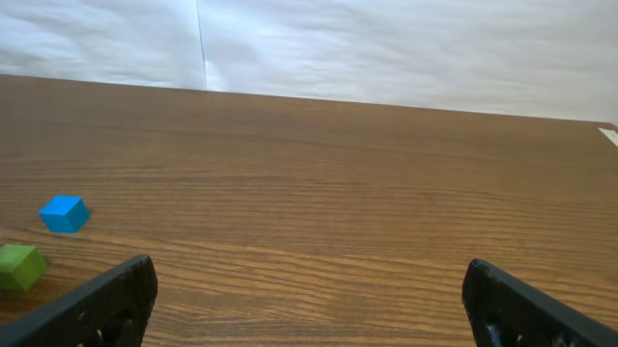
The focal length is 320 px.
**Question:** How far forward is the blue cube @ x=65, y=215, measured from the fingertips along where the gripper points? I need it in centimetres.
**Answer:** 17.3 cm

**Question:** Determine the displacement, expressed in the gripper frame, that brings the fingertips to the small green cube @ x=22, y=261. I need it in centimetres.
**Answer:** Left 23.9 cm, then down 11.1 cm, then forward 11.8 cm

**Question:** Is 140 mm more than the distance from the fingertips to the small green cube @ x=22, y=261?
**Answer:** No

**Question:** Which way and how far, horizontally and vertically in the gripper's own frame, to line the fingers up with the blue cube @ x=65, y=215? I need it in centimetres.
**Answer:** Left 24.0 cm, then down 10.4 cm

